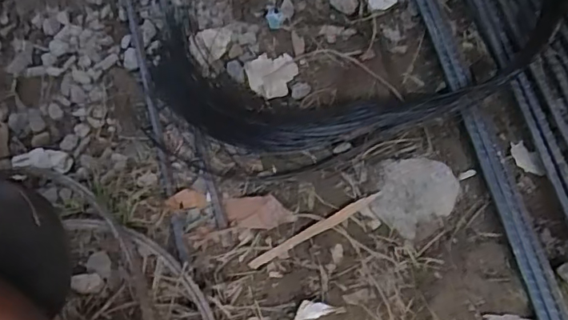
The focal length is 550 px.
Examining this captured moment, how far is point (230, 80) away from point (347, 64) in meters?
0.143

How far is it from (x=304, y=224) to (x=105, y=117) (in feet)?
0.895

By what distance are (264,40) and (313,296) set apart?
0.317 meters

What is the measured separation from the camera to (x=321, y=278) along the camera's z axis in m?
0.570

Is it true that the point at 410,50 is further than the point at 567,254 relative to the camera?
Yes

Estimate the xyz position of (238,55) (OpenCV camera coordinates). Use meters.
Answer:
(-0.056, -0.129, 0.673)

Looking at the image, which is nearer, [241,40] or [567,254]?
[567,254]

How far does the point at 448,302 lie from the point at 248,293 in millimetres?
202

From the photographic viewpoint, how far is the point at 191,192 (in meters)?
0.607

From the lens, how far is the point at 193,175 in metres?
0.613

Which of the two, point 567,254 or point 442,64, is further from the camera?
point 442,64

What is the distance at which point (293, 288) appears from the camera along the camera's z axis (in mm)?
568

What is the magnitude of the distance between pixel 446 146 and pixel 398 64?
11.8 cm

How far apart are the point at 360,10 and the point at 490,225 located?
302 millimetres

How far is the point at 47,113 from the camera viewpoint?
0.671 m

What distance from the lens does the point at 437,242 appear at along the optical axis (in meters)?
0.569

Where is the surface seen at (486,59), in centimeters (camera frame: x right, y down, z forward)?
(24.0, -11.9, 64.6)

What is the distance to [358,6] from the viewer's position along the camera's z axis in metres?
0.685

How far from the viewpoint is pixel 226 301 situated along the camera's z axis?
56.0cm

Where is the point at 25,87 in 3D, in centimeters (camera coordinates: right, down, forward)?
(-32.8, -9.2, 69.2)

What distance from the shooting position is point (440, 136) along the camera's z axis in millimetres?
614
